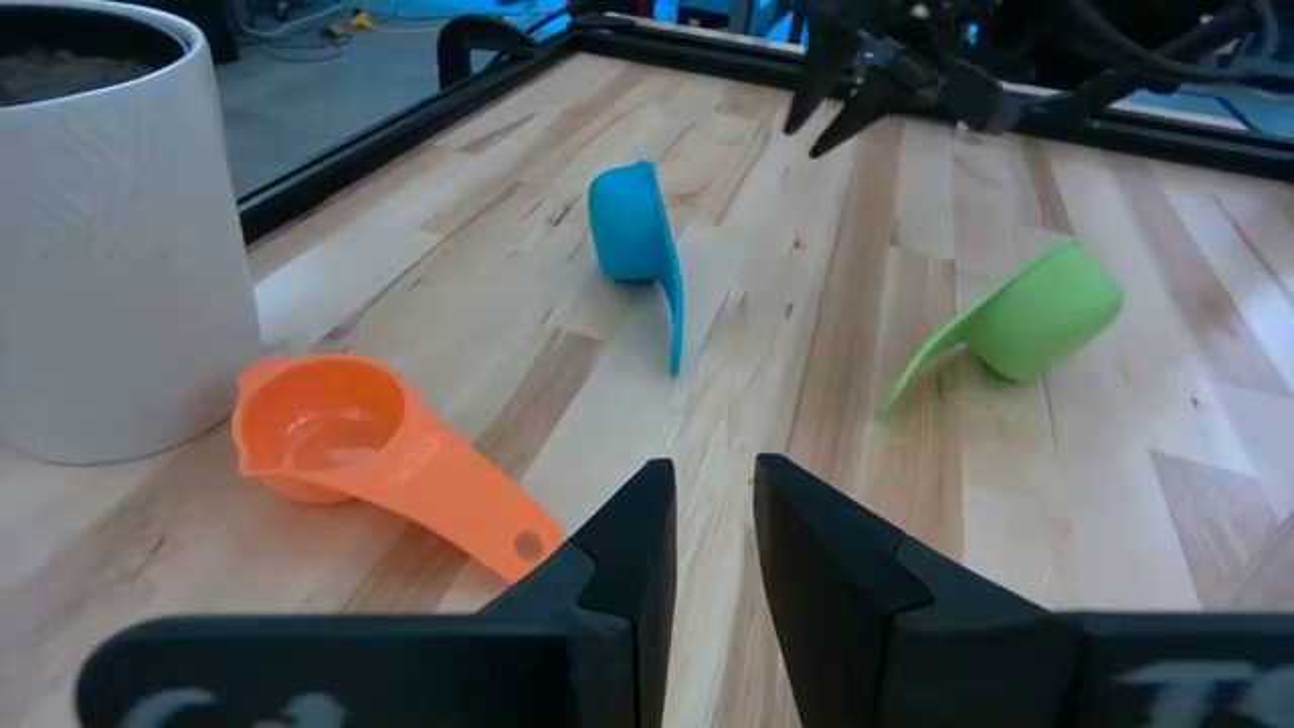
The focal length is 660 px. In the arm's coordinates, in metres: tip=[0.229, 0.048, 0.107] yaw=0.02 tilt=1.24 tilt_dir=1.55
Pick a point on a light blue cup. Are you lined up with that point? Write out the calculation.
Light blue cup: pixel (635, 249)
Where the gripper would land, going straight down: below the image
Gap right in the image ≈ -0.011 m
Gap up in the image ≈ 0.241 m
Image right, in the arm's axes = (cos(yaw), sin(yaw)) = (cos(0.02), sin(0.02)) = (1.000, 0.020)
Image up, in the arm's axes = (-sin(yaw), cos(yaw)) = (-0.020, 1.000)
Move = gap right * image right + gap up * image up = -0.011 * (1.000, 0.020) + 0.241 * (-0.020, 1.000) = (-0.016, 0.241) m
Goal = tip + move = (0.229, 0.048) + (-0.016, 0.241) = (0.213, 0.289) m
Distance to move = sqrt((-0.016)^2 + 0.241^2) = 0.242 m
Lined up (within 0.02 m)? 0.242 >= 0.02, so no
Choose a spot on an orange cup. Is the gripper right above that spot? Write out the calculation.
Orange cup: pixel (338, 433)
Where the gripper would land, going straight down: below the image
Gap right in the image ≈ -0.128 m
Gap up in the image ≈ 0.117 m
Image right, in the arm's axes = (cos(yaw), sin(yaw)) = (cos(0.02), sin(0.02)) = (1.000, 0.020)
Image up, in the arm's axes = (-sin(yaw), cos(yaw)) = (-0.020, 1.000)
Move = gap right * image right + gap up * image up = -0.128 * (1.000, 0.020) + 0.117 * (-0.020, 1.000) = (-0.130, 0.114) m
Goal = tip + move = (0.229, 0.048) + (-0.130, 0.114) = (0.099, 0.162) m
Distance to move = sqrt((-0.130)^2 + 0.114^2) = 0.173 m
Lined up (within 0.02 m)? 0.173 >= 0.02, so no
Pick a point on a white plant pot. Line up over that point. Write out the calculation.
White plant pot: pixel (128, 304)
Where the gripper would land, going straight down: below the image
Gap right in the image ≈ -0.188 m
Gap up in the image ≈ 0.117 m
Image right, in the arm's axes = (cos(yaw), sin(yaw)) = (cos(0.02), sin(0.02)) = (1.000, 0.020)
Image up, in the arm's axes = (-sin(yaw), cos(yaw)) = (-0.020, 1.000)
Move = gap right * image right + gap up * image up = -0.188 * (1.000, 0.020) + 0.117 * (-0.020, 1.000) = (-0.190, 0.113) m
Goal = tip + move = (0.229, 0.048) + (-0.190, 0.113) = (0.039, 0.161) m
Distance to move = sqrt((-0.190)^2 + 0.113^2) = 0.221 m
Lined up before moving (within 0.02 m)? 0.221 >= 0.02, so no
